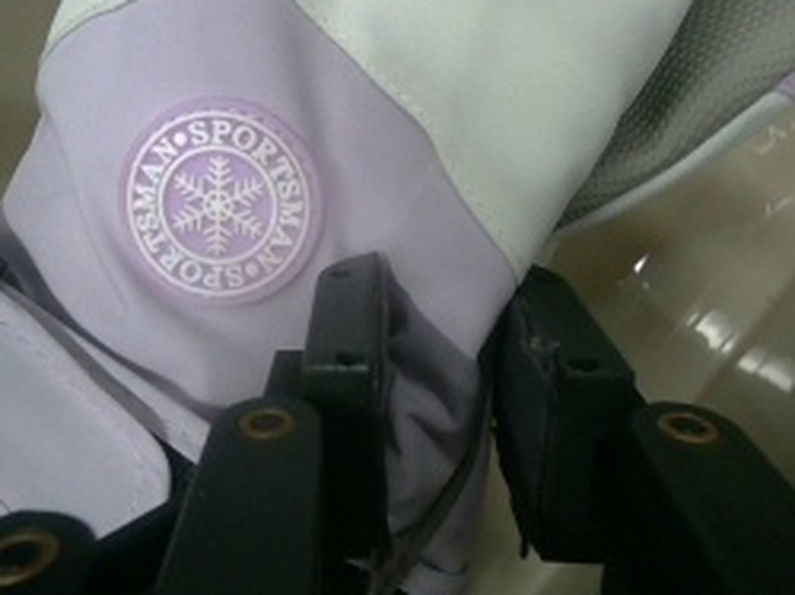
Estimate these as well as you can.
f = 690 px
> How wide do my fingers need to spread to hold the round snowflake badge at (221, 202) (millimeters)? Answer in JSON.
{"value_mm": 24}
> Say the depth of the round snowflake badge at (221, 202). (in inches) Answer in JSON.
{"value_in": 3.4}
